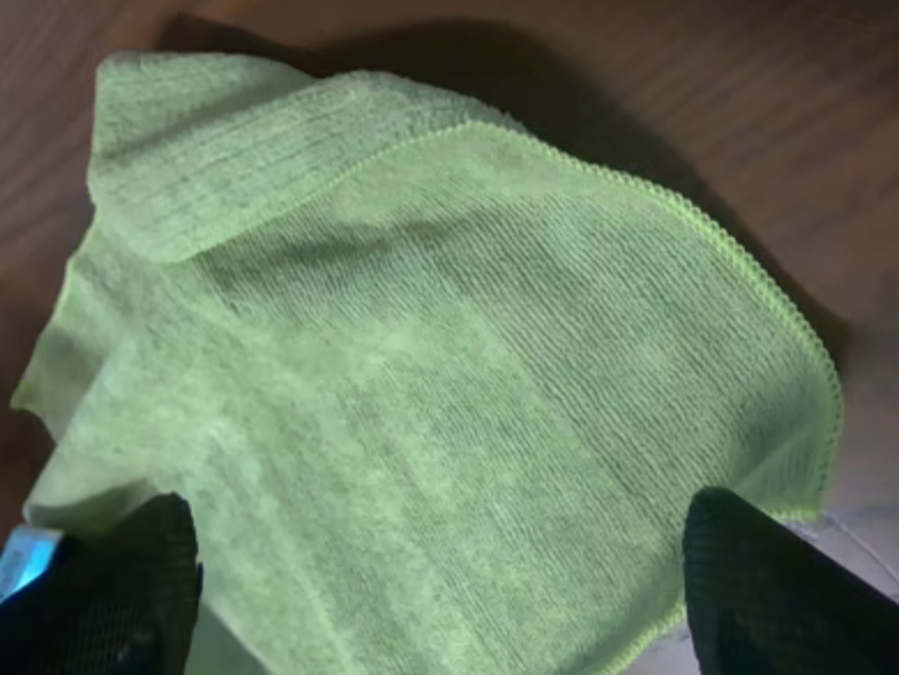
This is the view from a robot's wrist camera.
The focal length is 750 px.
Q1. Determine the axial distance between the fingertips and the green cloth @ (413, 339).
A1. 13.9 centimetres

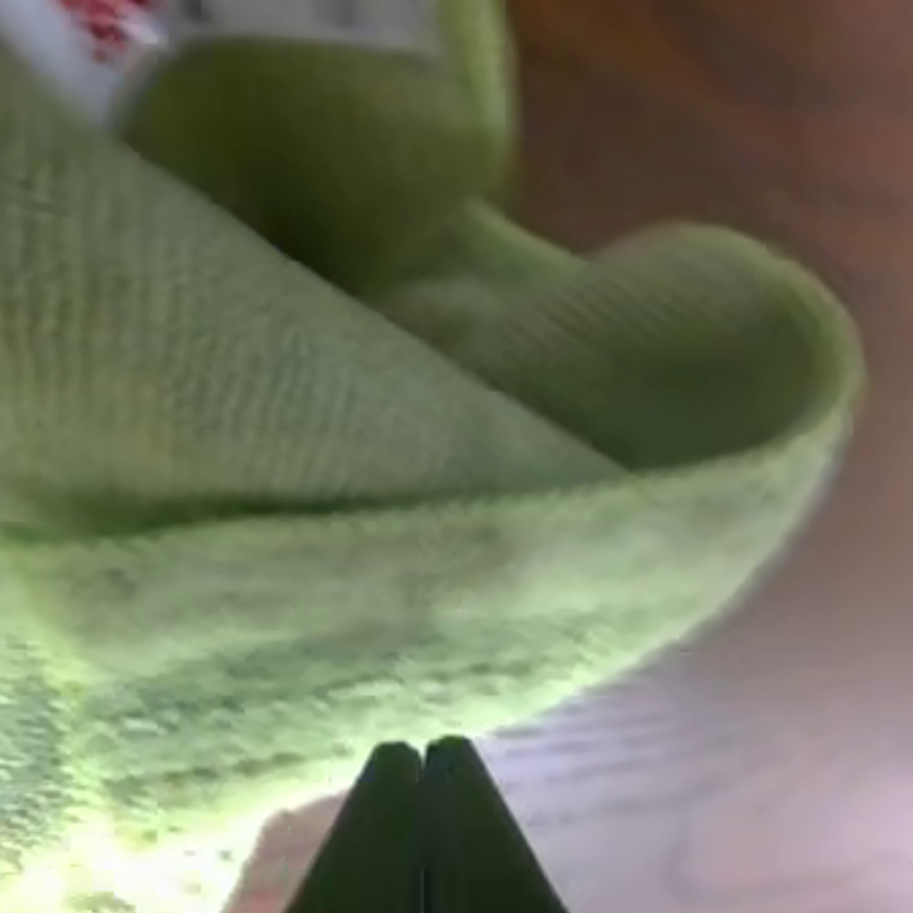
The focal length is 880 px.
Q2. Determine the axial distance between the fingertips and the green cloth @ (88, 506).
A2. 1.3 centimetres

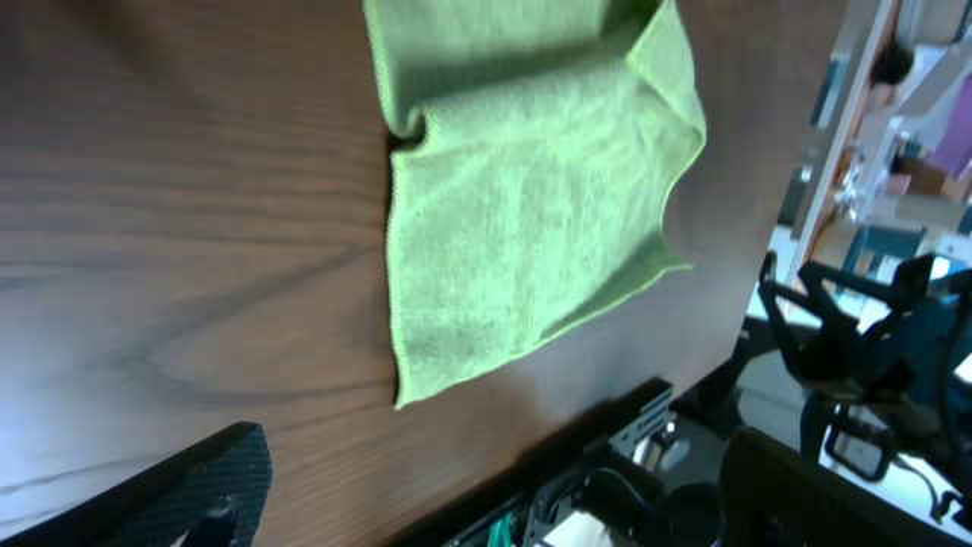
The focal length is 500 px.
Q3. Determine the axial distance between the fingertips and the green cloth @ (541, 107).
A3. 18.2 centimetres

